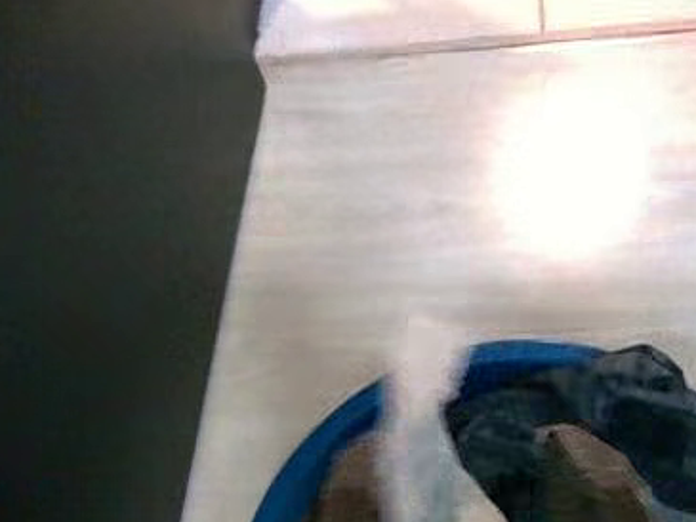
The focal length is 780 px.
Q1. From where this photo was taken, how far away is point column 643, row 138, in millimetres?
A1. 800 millimetres

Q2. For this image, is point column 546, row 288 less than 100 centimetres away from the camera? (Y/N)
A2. Y

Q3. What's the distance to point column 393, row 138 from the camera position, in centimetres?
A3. 86.4 centimetres

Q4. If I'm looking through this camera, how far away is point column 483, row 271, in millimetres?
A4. 760 millimetres

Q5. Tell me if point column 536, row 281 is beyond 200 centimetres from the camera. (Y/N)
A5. N

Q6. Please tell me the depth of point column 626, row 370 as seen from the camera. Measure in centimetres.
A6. 36.4 centimetres

